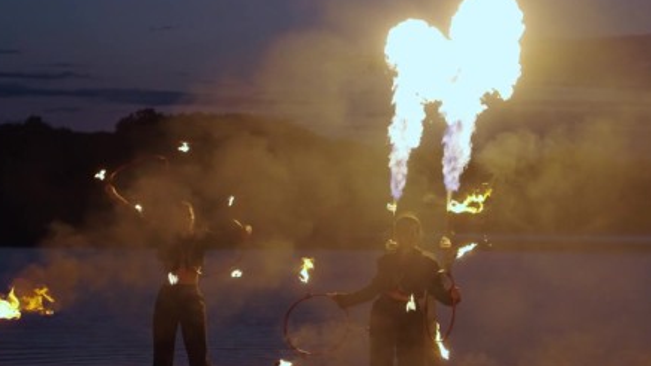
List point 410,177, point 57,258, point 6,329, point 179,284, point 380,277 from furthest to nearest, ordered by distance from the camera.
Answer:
point 57,258 → point 6,329 → point 410,177 → point 179,284 → point 380,277

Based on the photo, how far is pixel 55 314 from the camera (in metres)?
34.6

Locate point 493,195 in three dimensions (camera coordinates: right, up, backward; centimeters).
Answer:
(189, -14, -1858)

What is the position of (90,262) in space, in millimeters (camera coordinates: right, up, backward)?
(-10319, -3500, -73065)

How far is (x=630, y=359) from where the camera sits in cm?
2501

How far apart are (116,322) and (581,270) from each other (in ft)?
133

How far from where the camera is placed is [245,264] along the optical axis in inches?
2843

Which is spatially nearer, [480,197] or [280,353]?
[480,197]

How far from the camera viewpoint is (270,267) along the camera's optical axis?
71.2 meters

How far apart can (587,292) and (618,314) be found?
442 inches

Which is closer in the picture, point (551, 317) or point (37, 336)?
point (37, 336)

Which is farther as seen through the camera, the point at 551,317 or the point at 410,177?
the point at 551,317

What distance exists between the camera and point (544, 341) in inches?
1113

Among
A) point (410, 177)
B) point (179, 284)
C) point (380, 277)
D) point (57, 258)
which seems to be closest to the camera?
point (380, 277)

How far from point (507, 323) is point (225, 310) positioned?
700 cm

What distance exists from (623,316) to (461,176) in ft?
64.7

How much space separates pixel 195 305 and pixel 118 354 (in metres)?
8.15

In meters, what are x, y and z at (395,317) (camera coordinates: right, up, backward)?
(0.56, -1.08, -13.22)

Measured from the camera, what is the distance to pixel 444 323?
3367 centimetres

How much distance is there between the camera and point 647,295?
154 ft

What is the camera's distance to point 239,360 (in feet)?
75.0

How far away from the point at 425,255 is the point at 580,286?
40.2 meters

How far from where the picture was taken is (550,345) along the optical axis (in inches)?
1075
